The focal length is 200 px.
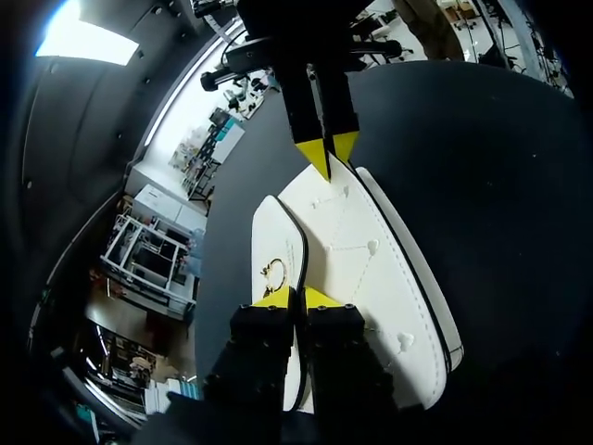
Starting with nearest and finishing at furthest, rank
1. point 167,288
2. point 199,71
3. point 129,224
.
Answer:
point 167,288, point 129,224, point 199,71

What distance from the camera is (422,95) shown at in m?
0.172

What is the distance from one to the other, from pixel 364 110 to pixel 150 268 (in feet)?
12.925

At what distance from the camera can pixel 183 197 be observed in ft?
15.660

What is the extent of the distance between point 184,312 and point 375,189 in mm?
3648

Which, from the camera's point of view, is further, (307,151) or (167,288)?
(167,288)

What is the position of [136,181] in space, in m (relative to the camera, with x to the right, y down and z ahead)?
(-4.570, -1.134, 4.168)

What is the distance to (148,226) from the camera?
3.567m

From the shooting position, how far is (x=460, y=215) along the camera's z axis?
104 mm

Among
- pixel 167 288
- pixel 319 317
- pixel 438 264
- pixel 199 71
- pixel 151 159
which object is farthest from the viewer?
pixel 151 159

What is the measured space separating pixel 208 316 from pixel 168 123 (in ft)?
19.537

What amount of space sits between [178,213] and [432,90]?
5.224 meters

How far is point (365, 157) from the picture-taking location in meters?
0.210

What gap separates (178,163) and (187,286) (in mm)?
3572

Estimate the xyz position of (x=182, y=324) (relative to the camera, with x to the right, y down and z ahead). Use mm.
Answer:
(-2143, 1956, 2852)

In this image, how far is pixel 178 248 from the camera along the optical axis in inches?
137.96

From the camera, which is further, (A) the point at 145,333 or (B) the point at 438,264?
(A) the point at 145,333

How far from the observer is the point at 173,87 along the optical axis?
3567mm

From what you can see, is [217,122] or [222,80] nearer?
[222,80]

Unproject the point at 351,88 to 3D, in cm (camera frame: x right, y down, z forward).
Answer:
(11.4, -27.3, 32.7)

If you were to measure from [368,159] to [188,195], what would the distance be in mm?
5692

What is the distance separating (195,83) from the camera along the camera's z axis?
3875 millimetres

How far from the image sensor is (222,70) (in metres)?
0.101
